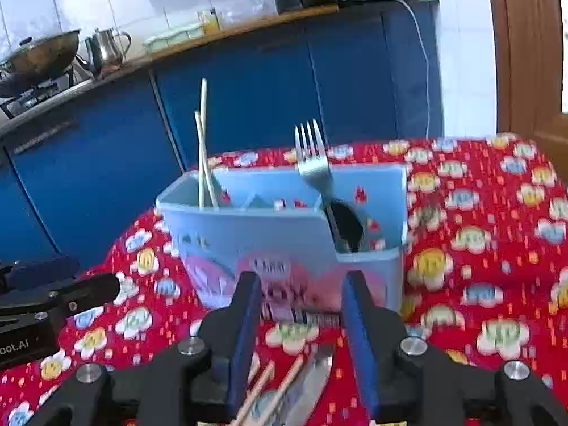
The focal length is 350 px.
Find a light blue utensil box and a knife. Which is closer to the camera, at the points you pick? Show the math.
Light blue utensil box: pixel (268, 228), depth ≈ 23.0 cm
Knife: pixel (296, 409), depth ≈ 20.0 cm
Comparison: 20.0 < 23.0
Closer to the camera: knife
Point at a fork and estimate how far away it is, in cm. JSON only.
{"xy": [312, 161], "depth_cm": 27.2}
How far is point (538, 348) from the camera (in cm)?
18.5
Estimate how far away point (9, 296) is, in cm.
12.8
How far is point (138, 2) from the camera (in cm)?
104.8
